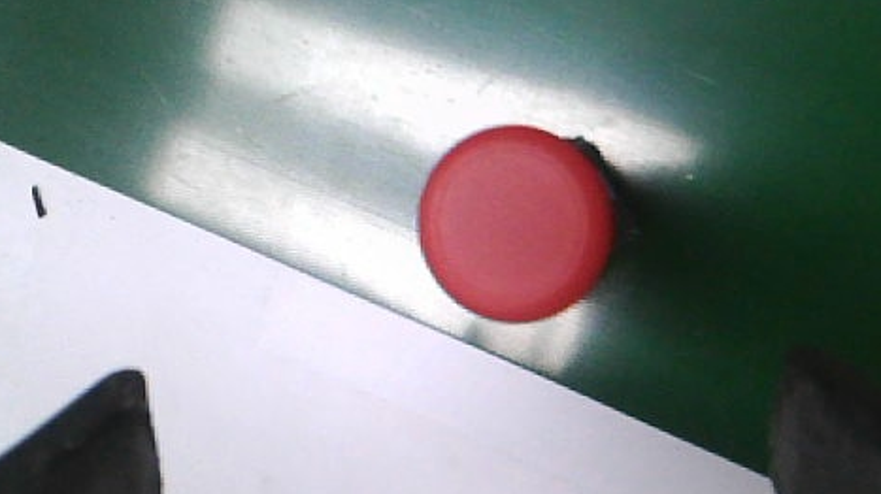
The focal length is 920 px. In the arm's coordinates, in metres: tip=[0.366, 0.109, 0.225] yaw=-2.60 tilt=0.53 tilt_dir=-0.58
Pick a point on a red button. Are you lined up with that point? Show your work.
Red button: at (514, 204)
Going straight down, the gripper lands at: (593, 348)
Error right in the image ≈ -0.001 m
Error up in the image ≈ 0.032 m
Image right, in the arm's axes = (cos(yaw), sin(yaw)) = (cos(-2.60), sin(-2.60)) = (-0.857, -0.516)
Image up, in the arm's axes = (-sin(yaw), cos(yaw)) = (0.516, -0.857)
Move = error right × image right + error up × image up = -0.001 × (-0.857, -0.516) + 0.032 × (0.516, -0.857) = (0.017, -0.027) m
Target = tip + move = (0.366, 0.109) + (0.017, -0.027) = (0.383, 0.082) m
Distance to move = √(0.017² + (-0.027)²) = 0.032 m
Lined up (within 0.02 m)? 0.032 ≥ 0.02, so no
